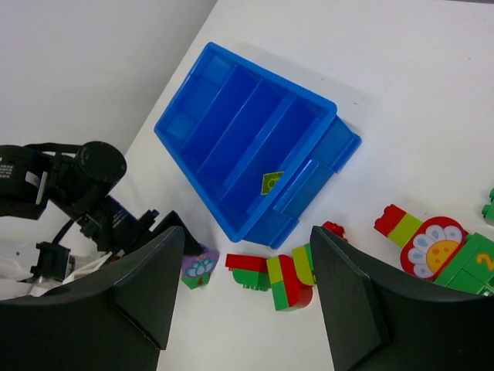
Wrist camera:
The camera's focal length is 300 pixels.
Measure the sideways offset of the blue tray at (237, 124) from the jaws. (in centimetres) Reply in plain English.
1.8 cm to the left.
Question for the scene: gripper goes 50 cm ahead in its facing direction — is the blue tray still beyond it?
No.
